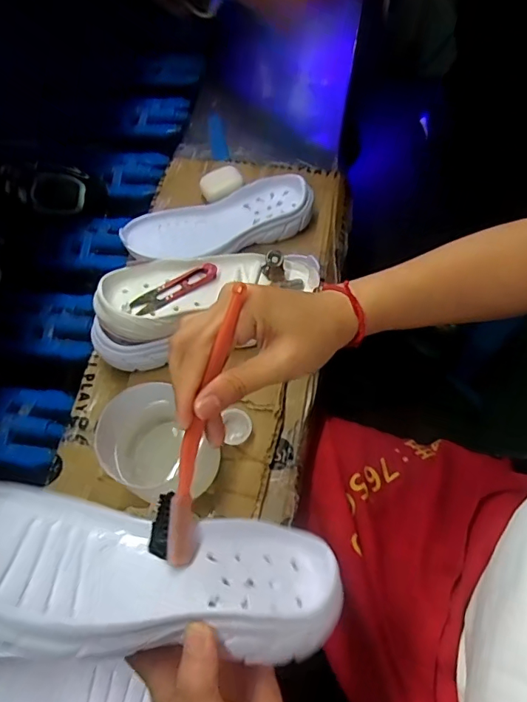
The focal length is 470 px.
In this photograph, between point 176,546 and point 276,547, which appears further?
point 276,547

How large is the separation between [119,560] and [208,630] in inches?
2.73

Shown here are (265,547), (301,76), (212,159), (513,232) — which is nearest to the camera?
(265,547)

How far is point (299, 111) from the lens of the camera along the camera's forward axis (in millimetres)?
1522

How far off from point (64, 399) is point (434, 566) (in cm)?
43.8

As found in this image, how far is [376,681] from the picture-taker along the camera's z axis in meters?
0.384

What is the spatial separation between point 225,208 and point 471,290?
372mm

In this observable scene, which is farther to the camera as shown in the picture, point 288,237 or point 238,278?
point 288,237

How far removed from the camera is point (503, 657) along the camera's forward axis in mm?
236

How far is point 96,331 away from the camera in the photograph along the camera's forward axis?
0.490 m

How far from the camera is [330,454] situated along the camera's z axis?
515 millimetres

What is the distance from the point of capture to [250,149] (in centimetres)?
74.6

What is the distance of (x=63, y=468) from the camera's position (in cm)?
47.8

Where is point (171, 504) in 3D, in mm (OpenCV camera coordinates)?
(-56, 93, 283)

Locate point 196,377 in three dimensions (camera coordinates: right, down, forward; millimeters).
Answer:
(-39, 16, 272)

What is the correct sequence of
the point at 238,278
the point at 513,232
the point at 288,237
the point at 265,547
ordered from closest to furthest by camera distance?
the point at 265,547, the point at 513,232, the point at 238,278, the point at 288,237

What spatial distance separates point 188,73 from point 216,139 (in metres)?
0.242

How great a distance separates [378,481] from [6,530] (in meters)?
0.362

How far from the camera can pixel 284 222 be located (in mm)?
592

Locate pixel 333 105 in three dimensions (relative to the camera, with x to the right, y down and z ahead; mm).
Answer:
(214, -745, 1469)

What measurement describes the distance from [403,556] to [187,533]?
0.798 feet

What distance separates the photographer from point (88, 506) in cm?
29.4
